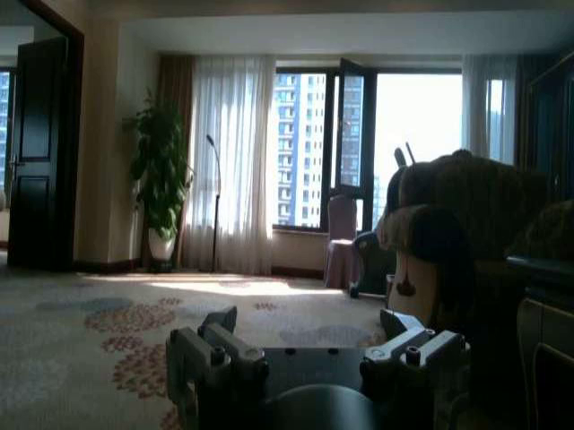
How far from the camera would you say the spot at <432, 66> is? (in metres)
approx. 3.87 metres
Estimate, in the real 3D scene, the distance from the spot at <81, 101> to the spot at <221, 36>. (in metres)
approx. 1.71 metres
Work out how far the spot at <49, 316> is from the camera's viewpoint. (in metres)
approx. 1.88 metres
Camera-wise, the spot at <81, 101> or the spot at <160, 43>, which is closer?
the spot at <81, 101>
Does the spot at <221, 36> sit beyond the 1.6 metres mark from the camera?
yes
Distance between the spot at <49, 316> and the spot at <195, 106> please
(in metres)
approx. 2.85 metres
